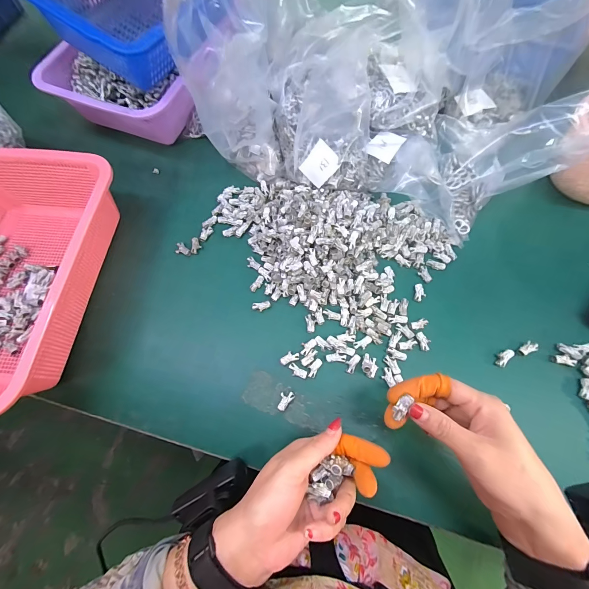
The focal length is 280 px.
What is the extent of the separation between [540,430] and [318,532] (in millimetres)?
258

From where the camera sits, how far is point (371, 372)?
0.316m

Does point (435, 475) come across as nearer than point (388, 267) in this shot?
Yes

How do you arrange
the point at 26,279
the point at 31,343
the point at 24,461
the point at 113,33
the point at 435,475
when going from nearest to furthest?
the point at 31,343 < the point at 435,475 < the point at 26,279 < the point at 113,33 < the point at 24,461

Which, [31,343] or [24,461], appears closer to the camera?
[31,343]

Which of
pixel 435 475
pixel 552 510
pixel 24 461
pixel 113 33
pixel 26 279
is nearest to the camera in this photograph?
pixel 552 510

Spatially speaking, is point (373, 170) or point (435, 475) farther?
point (373, 170)

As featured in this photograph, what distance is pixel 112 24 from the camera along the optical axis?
400mm

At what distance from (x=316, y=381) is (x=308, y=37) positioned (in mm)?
450

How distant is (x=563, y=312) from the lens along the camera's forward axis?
346mm

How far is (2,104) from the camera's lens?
0.366 metres

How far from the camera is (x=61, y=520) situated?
85.8cm

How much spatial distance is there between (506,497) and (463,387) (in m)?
0.074

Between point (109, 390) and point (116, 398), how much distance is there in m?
0.012

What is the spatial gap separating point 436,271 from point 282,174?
0.832ft

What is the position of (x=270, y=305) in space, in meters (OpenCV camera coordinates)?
(-0.030, 0.014, 0.350)

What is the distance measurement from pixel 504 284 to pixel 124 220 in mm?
517

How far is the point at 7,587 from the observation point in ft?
2.634

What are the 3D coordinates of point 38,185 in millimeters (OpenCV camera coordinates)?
(-344, -147, 372)

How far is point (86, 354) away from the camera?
322 millimetres

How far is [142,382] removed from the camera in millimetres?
316

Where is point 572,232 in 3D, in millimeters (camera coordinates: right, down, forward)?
(384, -85, 390)

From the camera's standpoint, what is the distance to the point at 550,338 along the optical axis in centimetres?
33.6
